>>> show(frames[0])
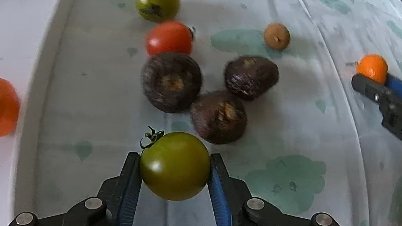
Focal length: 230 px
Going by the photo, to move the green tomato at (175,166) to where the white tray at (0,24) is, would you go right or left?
left
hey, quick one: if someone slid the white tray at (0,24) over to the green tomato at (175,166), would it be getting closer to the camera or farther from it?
closer
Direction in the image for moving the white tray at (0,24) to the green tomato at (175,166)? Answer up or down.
down
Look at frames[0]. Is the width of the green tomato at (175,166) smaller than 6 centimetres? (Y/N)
Y
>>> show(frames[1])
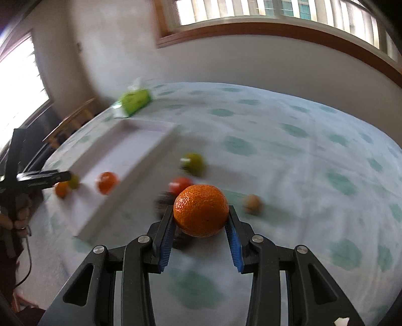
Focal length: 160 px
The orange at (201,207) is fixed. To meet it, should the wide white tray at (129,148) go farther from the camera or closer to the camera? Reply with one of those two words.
closer
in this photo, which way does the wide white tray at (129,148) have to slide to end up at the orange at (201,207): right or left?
right
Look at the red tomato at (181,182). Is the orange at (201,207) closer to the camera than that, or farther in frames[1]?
closer
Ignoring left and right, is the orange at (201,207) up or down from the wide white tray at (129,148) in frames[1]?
down
